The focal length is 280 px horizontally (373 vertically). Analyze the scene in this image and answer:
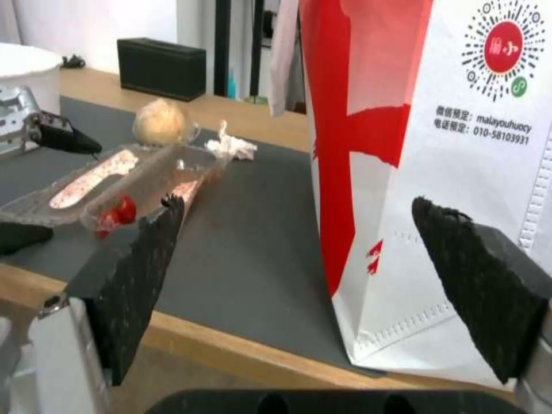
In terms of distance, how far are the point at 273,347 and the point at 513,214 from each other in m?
0.194

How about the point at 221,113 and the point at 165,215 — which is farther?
the point at 221,113

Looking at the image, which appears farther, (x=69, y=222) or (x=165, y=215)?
(x=69, y=222)

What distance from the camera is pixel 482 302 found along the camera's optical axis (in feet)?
0.277

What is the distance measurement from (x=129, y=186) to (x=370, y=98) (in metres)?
0.293

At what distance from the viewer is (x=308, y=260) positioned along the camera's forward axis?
340mm

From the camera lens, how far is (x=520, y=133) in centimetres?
16.7

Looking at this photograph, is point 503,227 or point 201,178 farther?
point 201,178

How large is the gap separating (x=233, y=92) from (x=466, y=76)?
1048 mm

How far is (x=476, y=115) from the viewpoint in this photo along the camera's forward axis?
16.8 cm

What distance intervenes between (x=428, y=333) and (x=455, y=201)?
85mm

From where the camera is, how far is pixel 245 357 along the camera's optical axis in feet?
0.804

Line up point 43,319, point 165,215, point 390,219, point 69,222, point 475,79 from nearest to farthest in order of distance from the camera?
point 43,319 < point 165,215 < point 475,79 < point 390,219 < point 69,222

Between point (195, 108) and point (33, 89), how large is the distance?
0.346 metres

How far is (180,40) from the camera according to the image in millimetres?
858

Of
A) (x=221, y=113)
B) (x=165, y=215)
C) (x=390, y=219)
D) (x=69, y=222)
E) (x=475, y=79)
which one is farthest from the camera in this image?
(x=221, y=113)

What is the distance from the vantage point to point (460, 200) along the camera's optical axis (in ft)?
0.596

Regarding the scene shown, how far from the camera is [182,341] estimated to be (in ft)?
0.831

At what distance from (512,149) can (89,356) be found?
0.221 m

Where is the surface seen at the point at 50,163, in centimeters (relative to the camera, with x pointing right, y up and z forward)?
(-32.6, 4.9, 40.7)

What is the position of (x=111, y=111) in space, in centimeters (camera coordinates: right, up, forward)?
(-34.9, 15.5, 59.8)

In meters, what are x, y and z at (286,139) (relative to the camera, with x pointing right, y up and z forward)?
(0.025, 0.117, 0.636)

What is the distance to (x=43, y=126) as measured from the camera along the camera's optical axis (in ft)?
0.707
